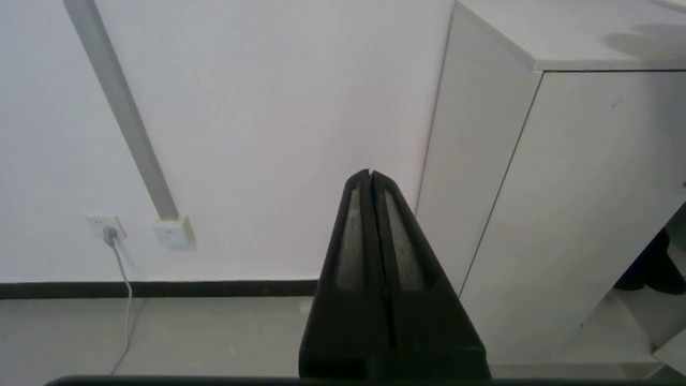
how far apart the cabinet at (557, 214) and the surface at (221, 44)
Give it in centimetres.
52.1 cm

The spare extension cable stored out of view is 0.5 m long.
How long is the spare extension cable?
0.5 m

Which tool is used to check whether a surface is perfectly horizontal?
A spirit level

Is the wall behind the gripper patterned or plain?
The wall is plain white with no printed pattern.

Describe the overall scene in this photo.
A black gripper points toward a plain white wall in an indoor room with a pale floor. A white cabinet stands on the right, and there are power outlets low on the wall at the left. A grey strip runs down the wall and a dark skirting board lines its base.

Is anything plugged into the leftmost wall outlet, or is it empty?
A plug with a pale cord is plugged into it.

